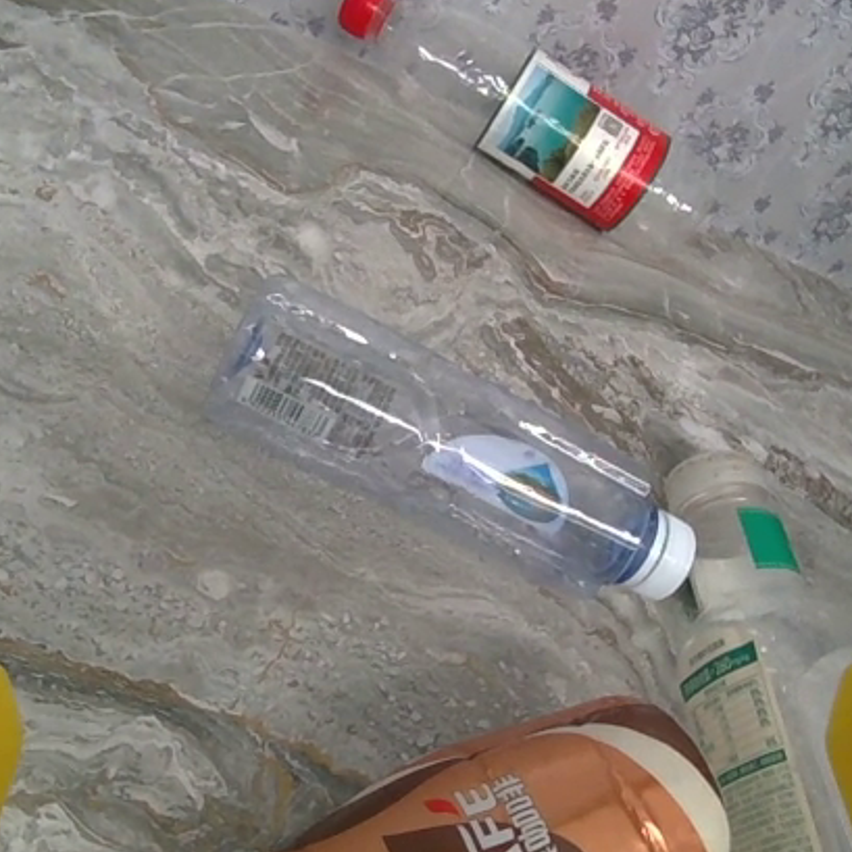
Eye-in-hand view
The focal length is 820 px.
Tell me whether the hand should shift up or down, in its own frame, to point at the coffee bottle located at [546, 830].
Down
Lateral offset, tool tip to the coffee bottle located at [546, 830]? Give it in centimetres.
Right 3.1 centimetres
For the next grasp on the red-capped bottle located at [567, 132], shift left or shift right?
Right
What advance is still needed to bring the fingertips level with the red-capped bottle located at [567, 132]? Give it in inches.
15.0 inches
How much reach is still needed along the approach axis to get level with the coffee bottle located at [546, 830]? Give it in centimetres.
6.4 centimetres
